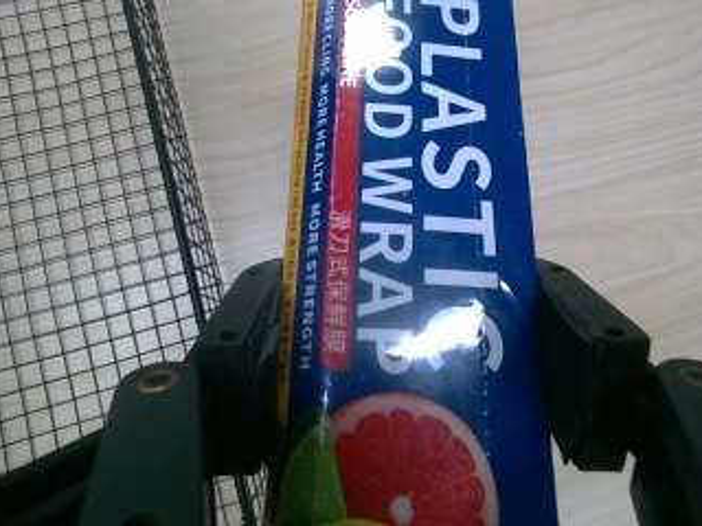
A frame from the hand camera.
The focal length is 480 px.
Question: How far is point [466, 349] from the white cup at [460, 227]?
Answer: There isn't a white cup in this view.

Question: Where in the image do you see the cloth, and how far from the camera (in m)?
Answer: I don't see any cloth in this image.

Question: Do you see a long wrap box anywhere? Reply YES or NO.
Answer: YES

